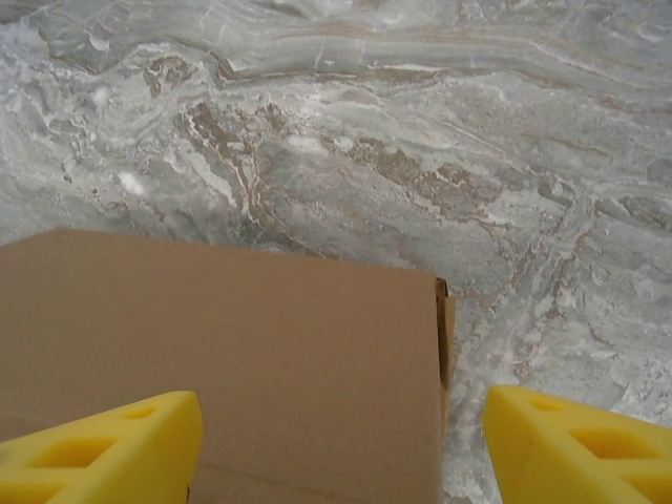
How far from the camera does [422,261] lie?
298 millimetres

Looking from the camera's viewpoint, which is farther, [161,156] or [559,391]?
[161,156]

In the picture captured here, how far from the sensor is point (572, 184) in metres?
0.302

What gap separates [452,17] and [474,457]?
1.184 ft

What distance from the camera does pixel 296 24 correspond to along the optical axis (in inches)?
15.40

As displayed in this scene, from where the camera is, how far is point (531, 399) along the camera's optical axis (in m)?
0.082

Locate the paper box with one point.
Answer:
(231, 347)

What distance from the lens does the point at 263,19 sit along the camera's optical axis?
0.400 m

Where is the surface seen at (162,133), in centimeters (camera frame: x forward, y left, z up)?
(36.9, 15.8, 10.7)

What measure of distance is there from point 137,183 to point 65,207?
0.067 metres

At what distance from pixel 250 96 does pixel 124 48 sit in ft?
0.517

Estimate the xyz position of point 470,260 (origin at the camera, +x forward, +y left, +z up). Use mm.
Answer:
(293, -95, -6)

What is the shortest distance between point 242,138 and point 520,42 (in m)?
0.254

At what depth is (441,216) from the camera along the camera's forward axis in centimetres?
30.7

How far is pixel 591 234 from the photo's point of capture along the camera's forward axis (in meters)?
0.287

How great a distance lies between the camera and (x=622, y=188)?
0.296 m

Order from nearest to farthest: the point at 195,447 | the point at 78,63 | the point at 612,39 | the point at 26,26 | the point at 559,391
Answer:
the point at 195,447
the point at 559,391
the point at 612,39
the point at 78,63
the point at 26,26

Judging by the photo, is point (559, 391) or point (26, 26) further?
point (26, 26)
